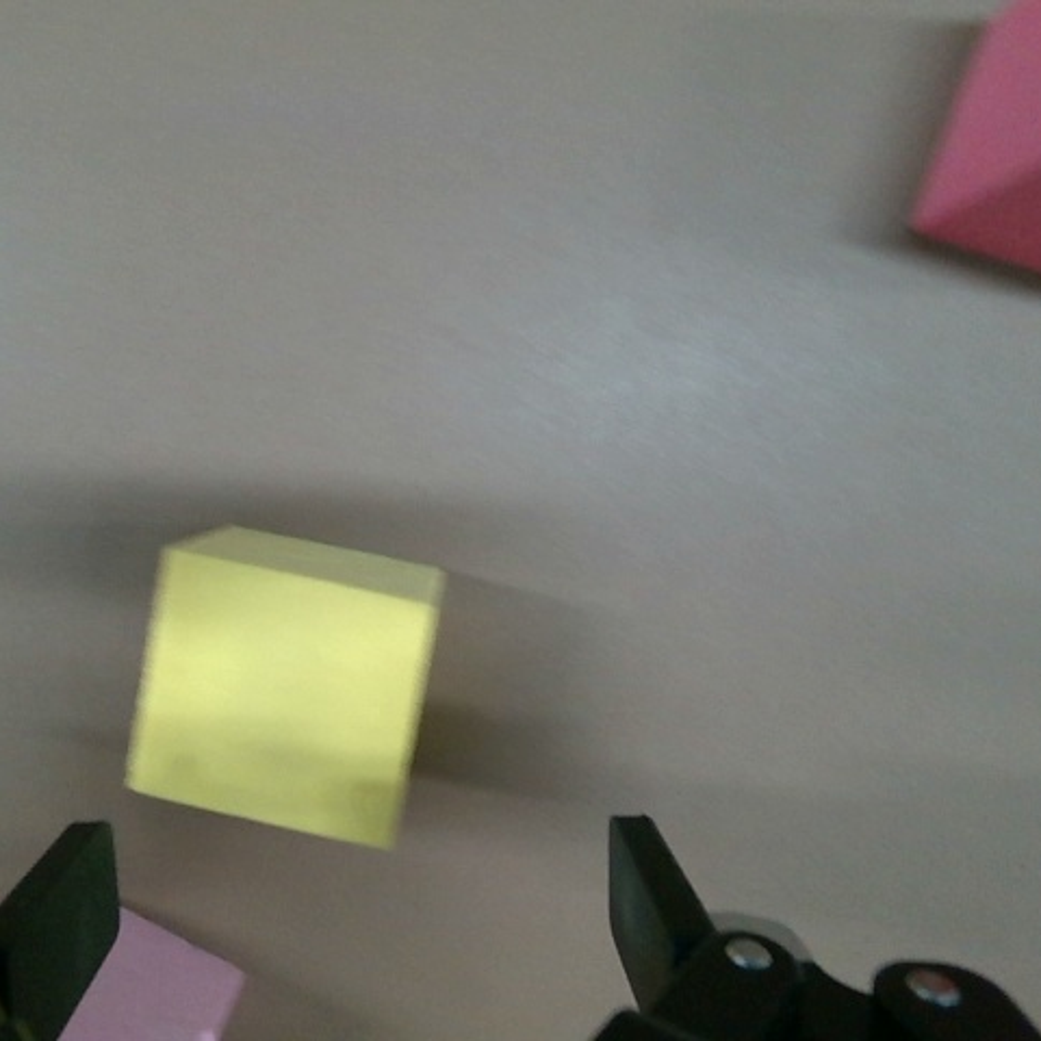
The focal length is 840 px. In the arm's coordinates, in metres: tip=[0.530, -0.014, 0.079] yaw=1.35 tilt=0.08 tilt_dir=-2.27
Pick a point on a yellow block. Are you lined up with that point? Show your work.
Yellow block: pixel (291, 645)
Going straight down, the gripper lands at: (378, 779)
Offset right in the picture ≈ -0.019 m
Offset up in the picture ≈ 0.031 m
Picture right, in the arm's axes = (cos(yaw), sin(yaw)) = (cos(1.35), sin(1.35)) = (0.219, 0.976)
Picture up, in the arm's axes = (-sin(yaw), cos(yaw)) = (-0.976, 0.219)
Move = offset right × picture right + offset up × picture up = -0.019 × (0.219, 0.976) + 0.031 × (-0.976, 0.219) = (-0.034, -0.012) m
New position = tip + move = (0.530, -0.014) + (-0.034, -0.012) = (0.496, -0.026) m
Distance to move = √((-0.034)² + (-0.012)²) = 0.036 m
Lined up (within 0.02 m)? 0.036 ≥ 0.02, so no
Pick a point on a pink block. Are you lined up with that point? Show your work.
Pink block: pixel (1013, 189)
Going straight down, the gripper lands at: (378, 779)
Offset right in the picture ≈ 0.147 m
Offset up in the picture ≈ 0.132 m
Picture right, in the arm's axes = (cos(yaw), sin(yaw)) = (cos(1.35), sin(1.35)) = (0.219, 0.976)
Picture up, in the arm's axes = (-sin(yaw), cos(yaw)) = (-0.976, 0.219)
Move = offset right × picture right + offset up × picture up = 0.147 × (0.219, 0.976) + 0.132 × (-0.976, 0.219) = (-0.097, 0.172) m
New position = tip + move = (0.530, -0.014) + (-0.097, 0.172) = (0.433, 0.158) m
Distance to move = √((-0.097)² + 0.172²) = 0.197 m
Lined up (within 0.02 m)? 0.197 ≥ 0.02, so no
